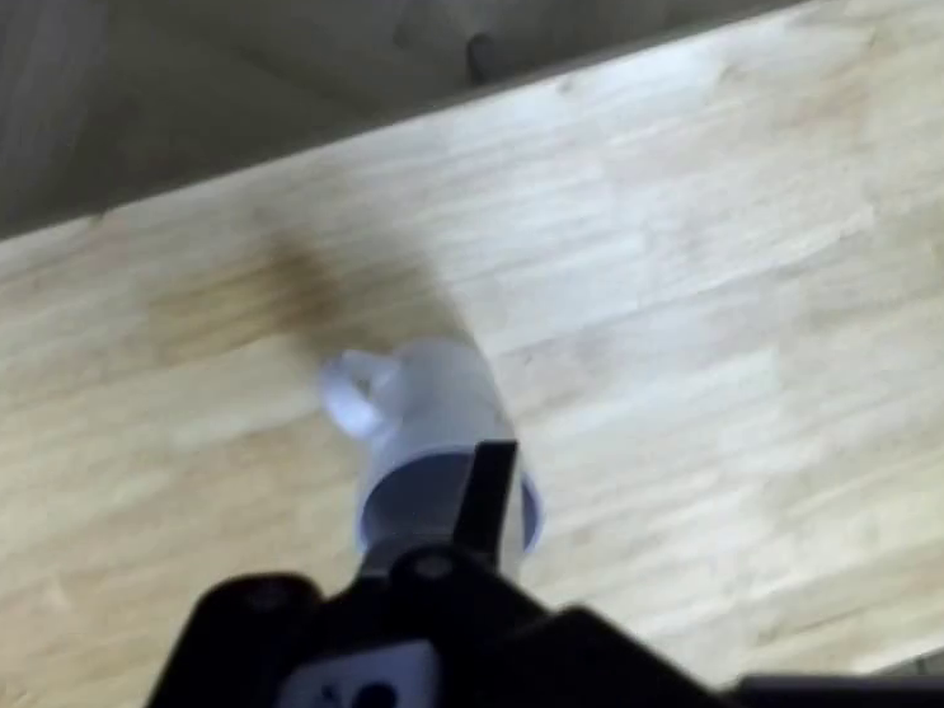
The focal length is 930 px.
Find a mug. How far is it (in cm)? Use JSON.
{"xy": [412, 402], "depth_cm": 43.3}
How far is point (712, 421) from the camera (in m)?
0.58
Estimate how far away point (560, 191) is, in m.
0.49
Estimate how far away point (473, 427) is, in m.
0.41
